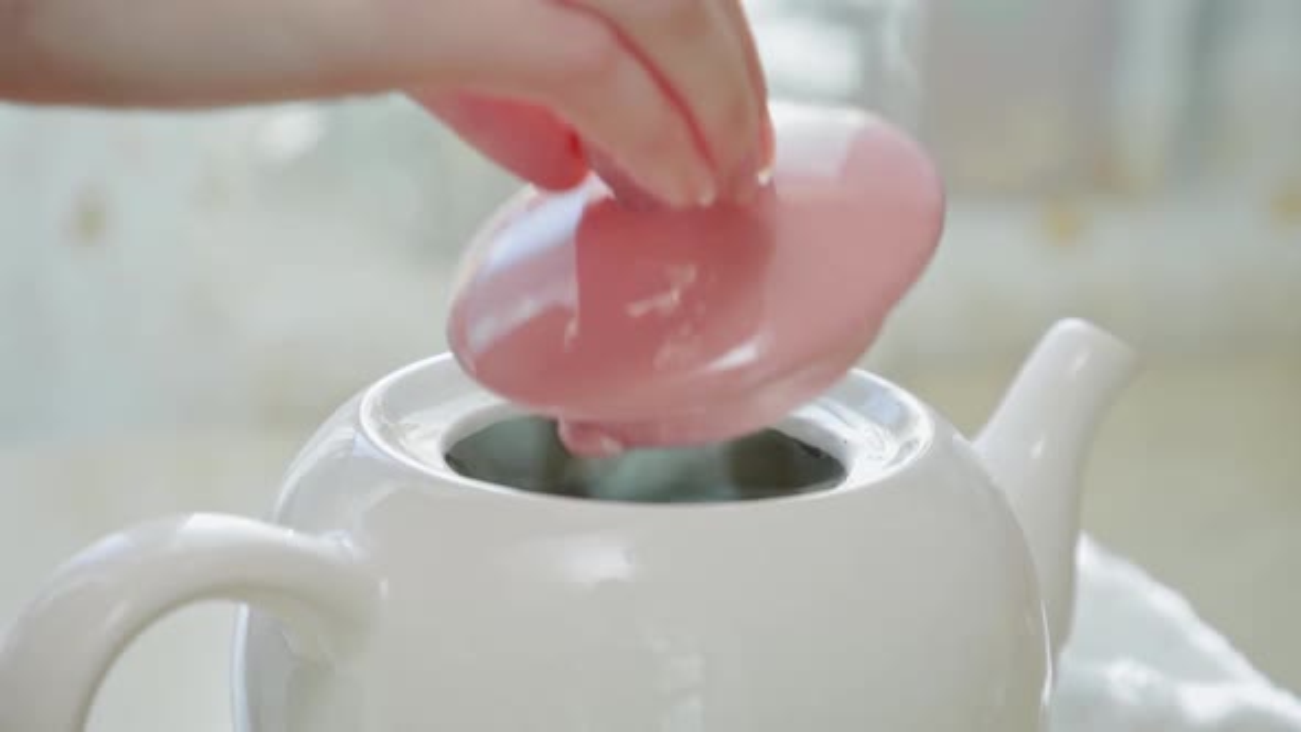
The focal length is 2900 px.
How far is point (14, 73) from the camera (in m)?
0.410
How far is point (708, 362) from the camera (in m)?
0.472
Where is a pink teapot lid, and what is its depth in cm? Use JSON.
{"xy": [700, 292], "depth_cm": 48.0}
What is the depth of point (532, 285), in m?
0.492
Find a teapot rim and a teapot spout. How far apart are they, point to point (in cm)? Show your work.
Teapot rim: at (823, 424), depth ≈ 53.6 cm
Teapot spout: at (1055, 448), depth ≈ 55.7 cm
Gap across the image ≈ 4.6 cm
Depth gap = 55.7 - 53.6 = 2.1 cm
Straight-line distance = √(gap across the image² + depth gap²) = √(4.6² + 2.1²) = 5.1 cm
